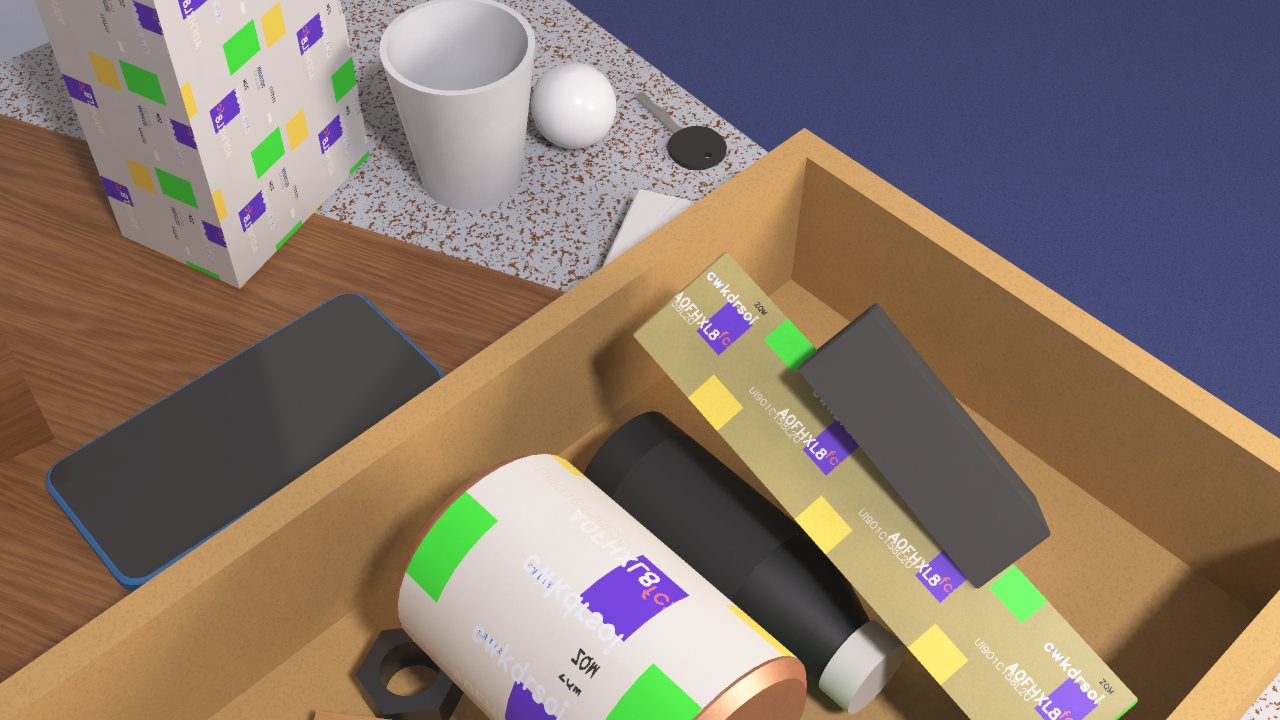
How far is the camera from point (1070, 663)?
0.452 m

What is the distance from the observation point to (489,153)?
646 mm

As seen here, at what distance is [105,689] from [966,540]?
0.271 m

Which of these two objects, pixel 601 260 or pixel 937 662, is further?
pixel 601 260

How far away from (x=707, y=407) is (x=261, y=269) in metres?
0.256

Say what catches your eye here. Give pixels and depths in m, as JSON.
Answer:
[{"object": "phone", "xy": [236, 436], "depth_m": 0.583}, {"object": "bottle", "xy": [748, 554], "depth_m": 0.503}]

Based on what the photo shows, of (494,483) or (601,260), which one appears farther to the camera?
(601,260)

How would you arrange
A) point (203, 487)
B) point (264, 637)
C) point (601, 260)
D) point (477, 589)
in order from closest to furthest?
1. point (477, 589)
2. point (264, 637)
3. point (203, 487)
4. point (601, 260)

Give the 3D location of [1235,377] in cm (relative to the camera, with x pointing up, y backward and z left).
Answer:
(-1.8, -154.5, -62.1)

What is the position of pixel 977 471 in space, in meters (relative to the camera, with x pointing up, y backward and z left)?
(-0.034, -0.458, -0.104)

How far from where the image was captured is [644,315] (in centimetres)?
56.9

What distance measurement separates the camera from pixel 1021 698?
0.453 m

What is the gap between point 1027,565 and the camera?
55.4 centimetres

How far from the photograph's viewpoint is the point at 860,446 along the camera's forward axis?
46.4 centimetres

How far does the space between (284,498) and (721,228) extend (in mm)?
198

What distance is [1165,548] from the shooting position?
0.559 meters

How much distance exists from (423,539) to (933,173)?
138.7cm

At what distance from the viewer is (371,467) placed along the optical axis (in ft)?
1.623
